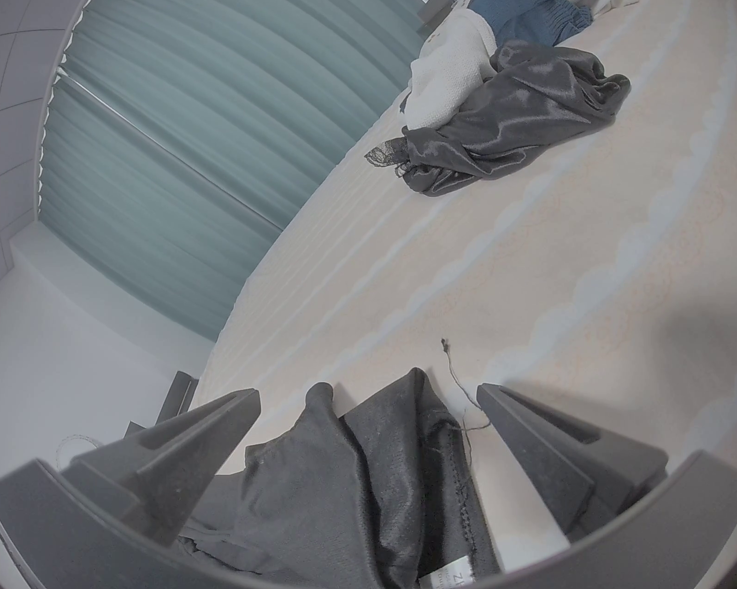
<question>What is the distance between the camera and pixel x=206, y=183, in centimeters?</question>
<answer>Somewhere near 130cm.</answer>
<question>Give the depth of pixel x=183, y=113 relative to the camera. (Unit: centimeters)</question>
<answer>Roughly 98cm from the viewpoint.</answer>
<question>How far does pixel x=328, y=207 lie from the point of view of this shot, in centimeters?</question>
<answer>Maybe 62cm.</answer>
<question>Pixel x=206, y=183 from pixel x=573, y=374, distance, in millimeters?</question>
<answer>Just about 1859mm.</answer>
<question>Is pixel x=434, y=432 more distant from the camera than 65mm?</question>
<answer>yes</answer>
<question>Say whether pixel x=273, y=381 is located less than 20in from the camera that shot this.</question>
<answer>yes</answer>
